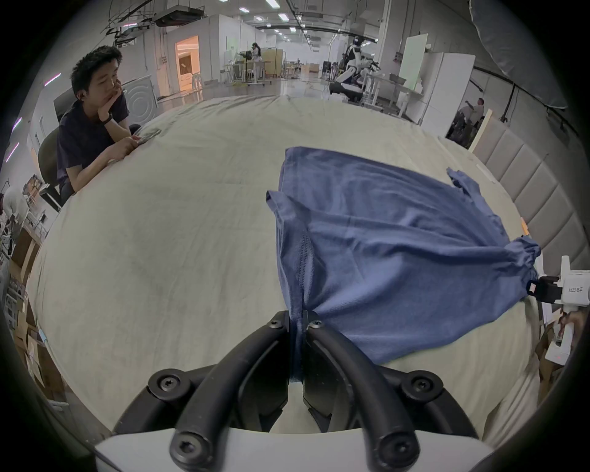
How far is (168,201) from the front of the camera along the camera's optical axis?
21.9 cm

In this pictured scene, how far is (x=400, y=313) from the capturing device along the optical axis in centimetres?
13.8

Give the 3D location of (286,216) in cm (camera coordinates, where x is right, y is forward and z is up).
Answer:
(-0.9, 17.9, 2.1)

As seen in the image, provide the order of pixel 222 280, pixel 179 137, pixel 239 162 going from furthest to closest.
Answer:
pixel 179 137 > pixel 239 162 > pixel 222 280

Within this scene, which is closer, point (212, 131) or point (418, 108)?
point (212, 131)

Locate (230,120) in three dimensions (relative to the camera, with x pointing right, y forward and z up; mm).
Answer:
(-192, 420, 345)

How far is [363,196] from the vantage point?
0.773 feet

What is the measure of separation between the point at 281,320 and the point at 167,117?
931mm

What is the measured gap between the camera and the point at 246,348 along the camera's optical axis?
0.216ft

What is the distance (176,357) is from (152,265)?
0.357ft

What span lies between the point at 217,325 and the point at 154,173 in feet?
1.062

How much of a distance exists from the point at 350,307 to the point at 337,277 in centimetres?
3.0

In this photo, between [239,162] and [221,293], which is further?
[239,162]

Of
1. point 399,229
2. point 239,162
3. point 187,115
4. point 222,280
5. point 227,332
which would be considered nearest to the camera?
point 227,332

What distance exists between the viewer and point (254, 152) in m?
0.302

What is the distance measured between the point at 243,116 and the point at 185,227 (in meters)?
0.442

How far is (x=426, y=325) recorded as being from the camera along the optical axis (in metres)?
0.130

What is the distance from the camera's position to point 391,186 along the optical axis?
0.839ft

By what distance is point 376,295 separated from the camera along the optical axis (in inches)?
5.69

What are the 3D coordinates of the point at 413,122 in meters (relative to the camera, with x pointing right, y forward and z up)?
(2.400, 2.519, 2.341)

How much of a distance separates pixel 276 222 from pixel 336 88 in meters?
3.897

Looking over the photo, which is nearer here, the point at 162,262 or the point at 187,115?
the point at 162,262

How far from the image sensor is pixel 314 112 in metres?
0.494
